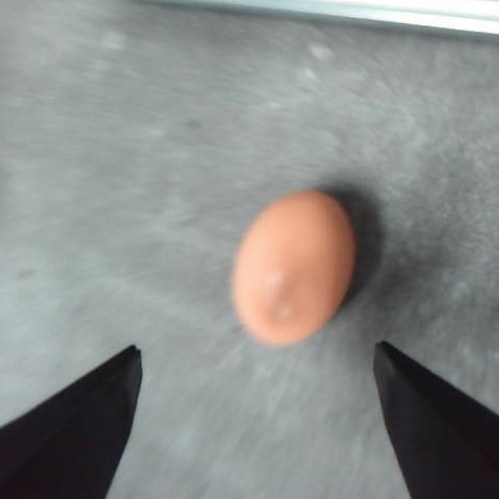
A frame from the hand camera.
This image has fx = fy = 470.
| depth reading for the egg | 16.9 cm |
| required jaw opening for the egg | 4.4 cm |
